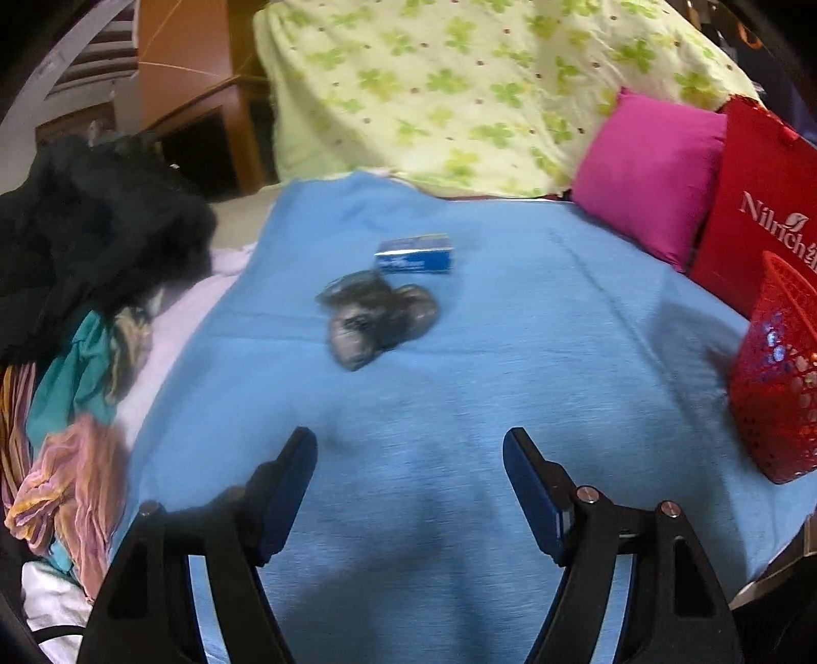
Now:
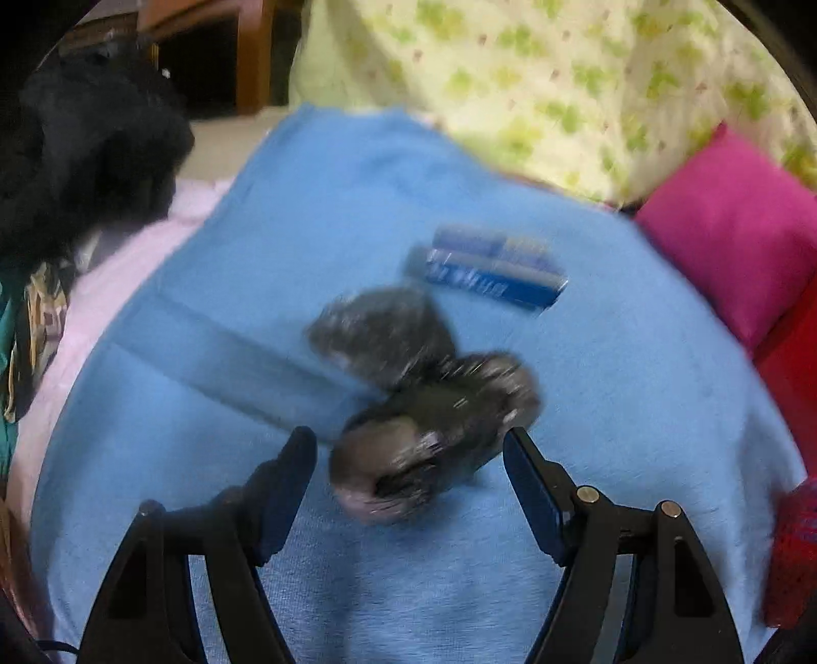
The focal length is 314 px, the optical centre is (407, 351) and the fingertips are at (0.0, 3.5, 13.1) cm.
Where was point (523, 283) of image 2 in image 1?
[430, 256]
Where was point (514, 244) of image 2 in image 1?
[428, 235]
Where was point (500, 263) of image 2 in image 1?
[418, 248]
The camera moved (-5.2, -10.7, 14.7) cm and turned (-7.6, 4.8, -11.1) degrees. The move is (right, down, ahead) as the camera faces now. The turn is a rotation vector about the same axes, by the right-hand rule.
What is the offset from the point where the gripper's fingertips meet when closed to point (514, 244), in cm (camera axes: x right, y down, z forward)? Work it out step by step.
In image 1: (428, 235)
Lens distortion: too large to triangulate
Depth by eye: about 20.7 cm
Right of the camera: about 7.7 cm
Down from the camera: about -7.6 cm
From the fingertips = (right, down, depth) - fingertips = (7.7, -7.6, 20.7) - (0.0, 3.5, 13.1) = (7.7, -11.1, 7.6) cm
Between the fingers? no
